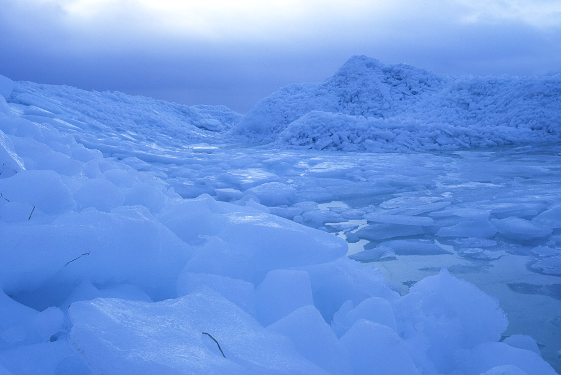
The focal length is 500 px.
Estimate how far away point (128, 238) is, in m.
2.054
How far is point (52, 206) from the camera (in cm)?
224.0
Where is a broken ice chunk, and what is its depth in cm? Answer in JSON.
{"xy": [399, 219], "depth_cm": 396.1}
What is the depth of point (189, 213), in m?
2.488
